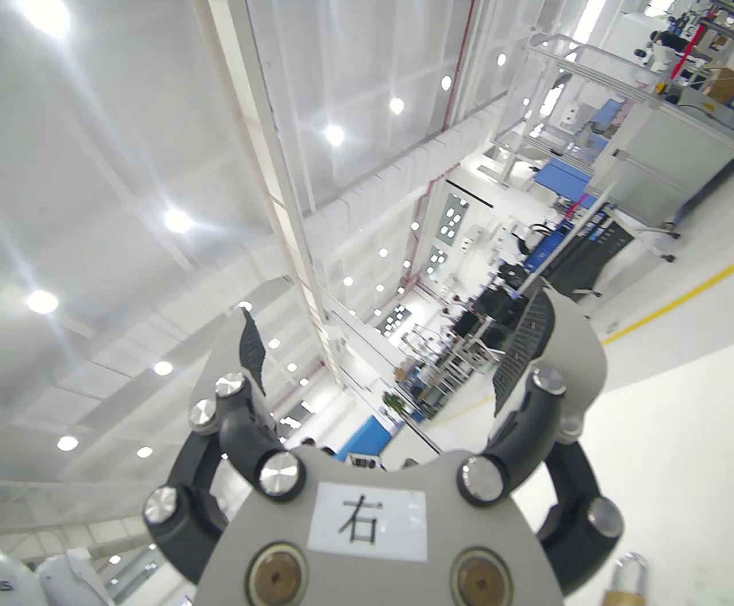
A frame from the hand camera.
What is the distance between point (x=162, y=234) and point (x=87, y=163), measured point to point, in metres? A rough figure will do.
1.1 m
Checking: how far is point (x=344, y=79) from my camera right now, in metres? A rough figure will do.
3.4 m
In the actual world, point (x=367, y=353) is how far from point (x=289, y=201), in metres? A rough figure will do.
3.4 m
How far away does point (x=289, y=201) sit from the point where this was shot, in metres? A rough figure will do.
3.6 m
